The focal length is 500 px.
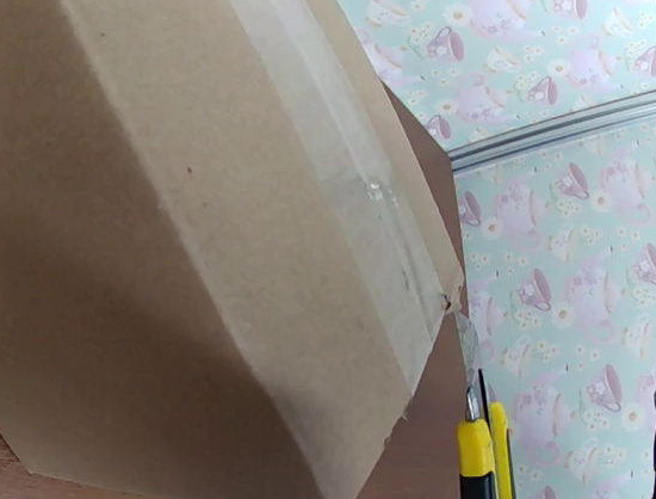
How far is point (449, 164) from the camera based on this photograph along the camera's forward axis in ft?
2.606

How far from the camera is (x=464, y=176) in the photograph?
2.837 feet

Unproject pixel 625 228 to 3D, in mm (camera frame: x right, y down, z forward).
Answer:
(465, -46, 667)

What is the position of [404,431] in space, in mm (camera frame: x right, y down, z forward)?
(79, 175, 468)

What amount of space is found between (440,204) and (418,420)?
0.323m

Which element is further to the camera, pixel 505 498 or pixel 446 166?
pixel 446 166

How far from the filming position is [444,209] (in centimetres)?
71.4

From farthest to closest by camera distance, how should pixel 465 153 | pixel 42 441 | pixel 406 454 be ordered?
pixel 465 153
pixel 406 454
pixel 42 441

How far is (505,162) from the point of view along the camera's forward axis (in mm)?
825

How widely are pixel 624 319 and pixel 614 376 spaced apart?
0.272 ft

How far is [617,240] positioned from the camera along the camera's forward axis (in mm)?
671

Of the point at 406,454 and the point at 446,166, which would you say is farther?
the point at 446,166

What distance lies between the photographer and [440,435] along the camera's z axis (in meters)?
0.540

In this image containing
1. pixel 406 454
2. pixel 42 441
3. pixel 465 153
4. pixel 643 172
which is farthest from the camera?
pixel 465 153

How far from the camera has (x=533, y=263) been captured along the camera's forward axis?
2.441 feet

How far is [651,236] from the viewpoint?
2.090 feet

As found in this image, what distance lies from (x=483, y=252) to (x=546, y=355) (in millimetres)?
200

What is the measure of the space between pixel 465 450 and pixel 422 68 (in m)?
0.616

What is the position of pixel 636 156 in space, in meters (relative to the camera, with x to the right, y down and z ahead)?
(0.510, -0.164, 0.683)

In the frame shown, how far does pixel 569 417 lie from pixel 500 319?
0.191m

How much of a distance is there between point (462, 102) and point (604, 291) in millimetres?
357

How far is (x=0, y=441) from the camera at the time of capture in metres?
0.175

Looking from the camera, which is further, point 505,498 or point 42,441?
point 505,498
